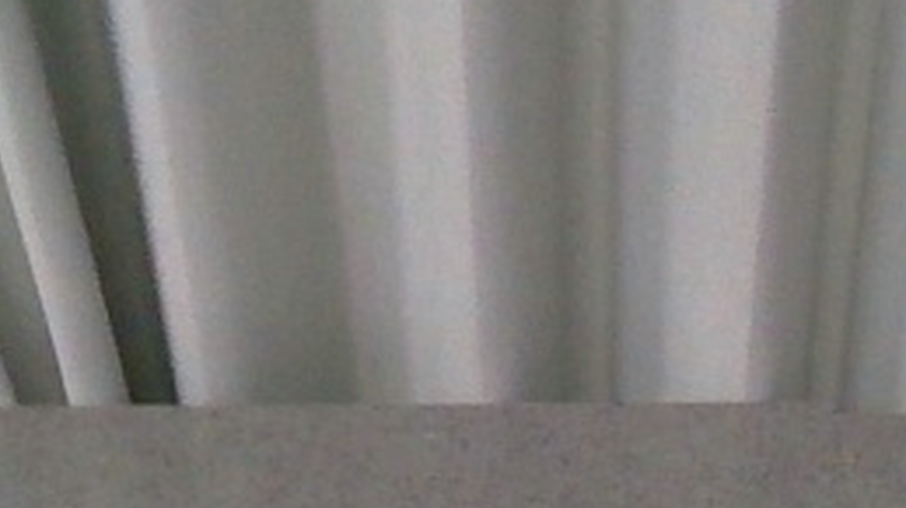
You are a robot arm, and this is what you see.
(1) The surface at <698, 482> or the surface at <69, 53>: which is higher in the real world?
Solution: The surface at <69, 53>.
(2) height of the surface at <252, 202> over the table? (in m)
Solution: 0.098 m.
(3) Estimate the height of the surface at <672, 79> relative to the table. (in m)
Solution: 0.157 m.
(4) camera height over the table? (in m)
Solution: 0.359 m.
